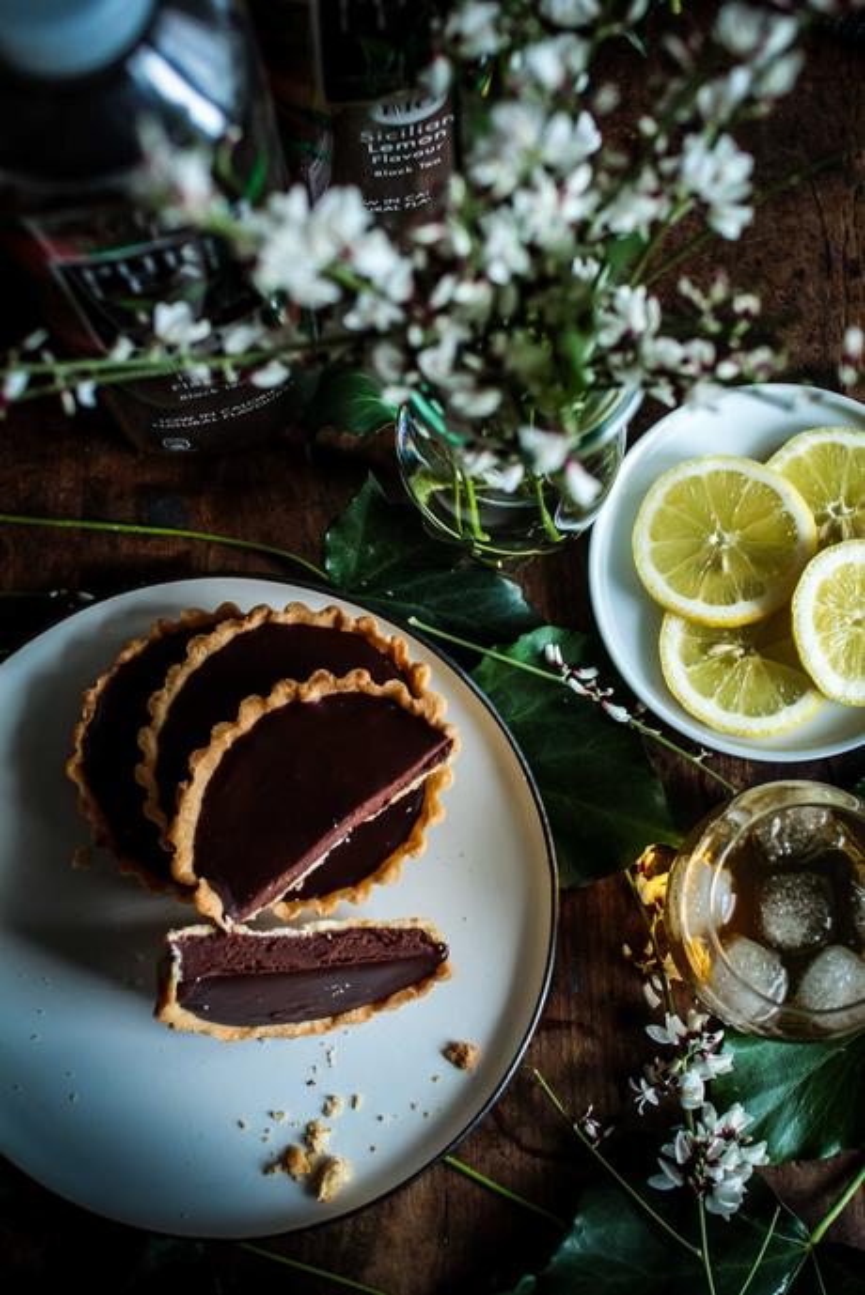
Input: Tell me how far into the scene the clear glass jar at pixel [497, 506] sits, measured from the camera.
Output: Somewhere near 68.3 cm.
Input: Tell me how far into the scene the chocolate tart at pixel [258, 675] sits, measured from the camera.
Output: Somewhere near 68.3 cm.
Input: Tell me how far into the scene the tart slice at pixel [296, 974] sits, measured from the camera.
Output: Somewhere near 69.1 cm.
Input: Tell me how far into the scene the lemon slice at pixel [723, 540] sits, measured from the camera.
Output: Somewhere near 71.0 cm.
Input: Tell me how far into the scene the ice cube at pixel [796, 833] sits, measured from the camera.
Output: Somewhere near 70.4 cm.
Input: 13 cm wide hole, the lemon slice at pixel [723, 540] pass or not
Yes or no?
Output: Yes
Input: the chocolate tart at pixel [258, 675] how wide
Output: Looks like 10.0 cm.
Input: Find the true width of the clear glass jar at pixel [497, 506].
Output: 6.9 cm wide.
